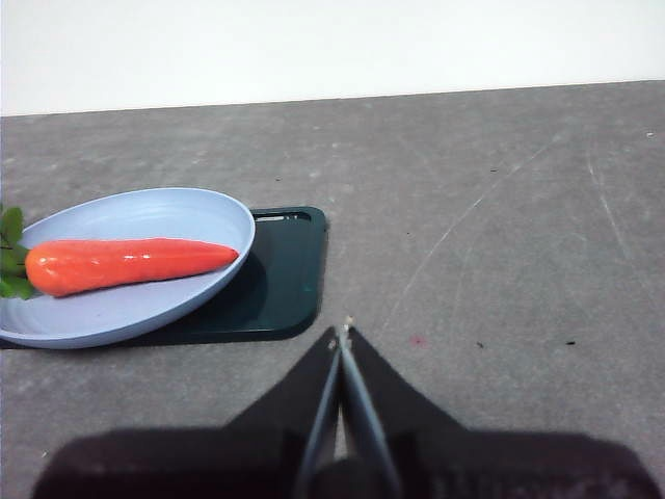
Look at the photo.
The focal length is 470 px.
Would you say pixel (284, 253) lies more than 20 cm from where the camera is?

Yes

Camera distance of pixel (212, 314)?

I'd say 31.8 cm.

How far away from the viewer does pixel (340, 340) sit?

11.9 cm.

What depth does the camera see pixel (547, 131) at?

55.4 cm.

